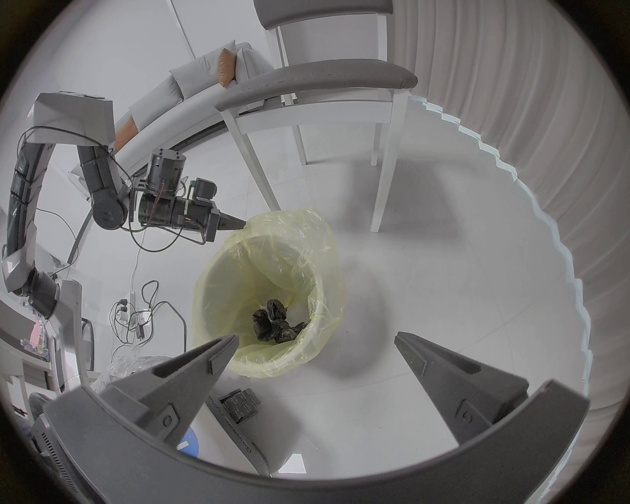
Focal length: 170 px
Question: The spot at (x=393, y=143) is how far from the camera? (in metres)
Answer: Around 0.277 metres.

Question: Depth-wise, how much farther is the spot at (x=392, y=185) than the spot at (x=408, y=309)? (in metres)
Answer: Around 0.210 metres.

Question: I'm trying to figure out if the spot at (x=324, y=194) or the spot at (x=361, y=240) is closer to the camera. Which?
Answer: The spot at (x=361, y=240).

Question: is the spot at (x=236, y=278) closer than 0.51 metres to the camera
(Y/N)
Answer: Y.

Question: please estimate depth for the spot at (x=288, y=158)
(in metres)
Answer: Around 0.829 metres.

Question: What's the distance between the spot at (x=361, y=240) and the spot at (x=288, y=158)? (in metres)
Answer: Around 0.618 metres.

